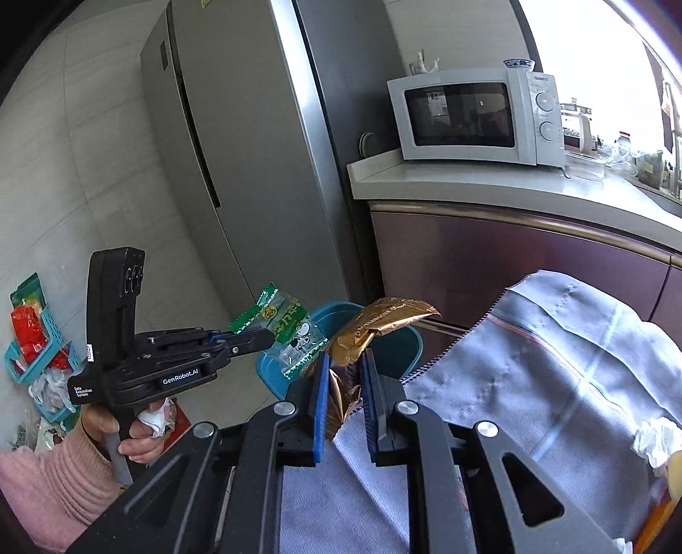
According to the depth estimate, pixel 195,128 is 25.4 inches from the camera.
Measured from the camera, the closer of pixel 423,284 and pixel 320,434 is pixel 320,434.
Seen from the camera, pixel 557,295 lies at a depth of 9.2 inches.
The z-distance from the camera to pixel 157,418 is 5.9 inches.
